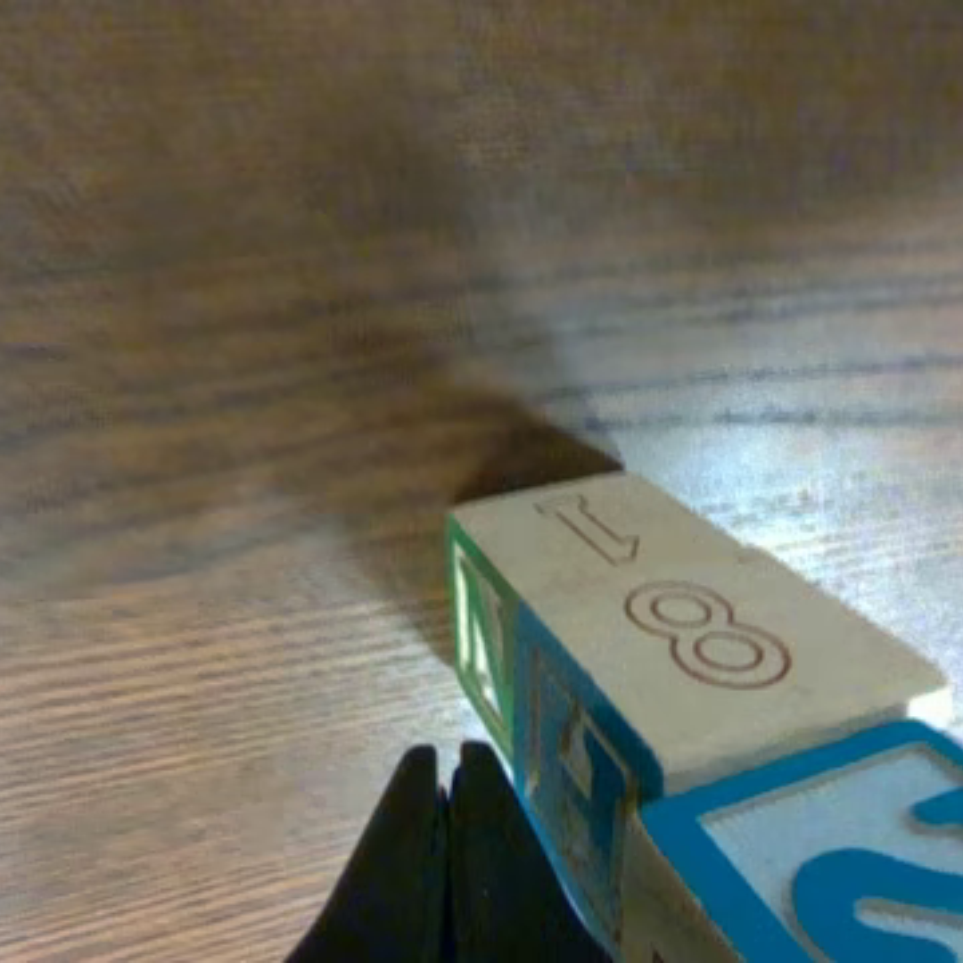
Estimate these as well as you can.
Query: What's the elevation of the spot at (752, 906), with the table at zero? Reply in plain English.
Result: It's 7.2 centimeters up.
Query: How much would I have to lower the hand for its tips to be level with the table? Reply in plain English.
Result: I'd estimate 3.6 centimeters.
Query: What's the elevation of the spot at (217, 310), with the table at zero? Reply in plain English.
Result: Its height is 0.0 centimeters.
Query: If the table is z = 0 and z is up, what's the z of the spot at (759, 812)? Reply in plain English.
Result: Its height is 6.4 centimeters.
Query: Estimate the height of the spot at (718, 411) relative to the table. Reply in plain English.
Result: It's 0.0 centimeters up.
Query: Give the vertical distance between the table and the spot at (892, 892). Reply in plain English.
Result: It's 7.5 centimeters up.
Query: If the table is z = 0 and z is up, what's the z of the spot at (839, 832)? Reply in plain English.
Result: Its height is 6.9 centimeters.
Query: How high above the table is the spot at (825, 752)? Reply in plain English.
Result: It's 6.2 centimeters up.
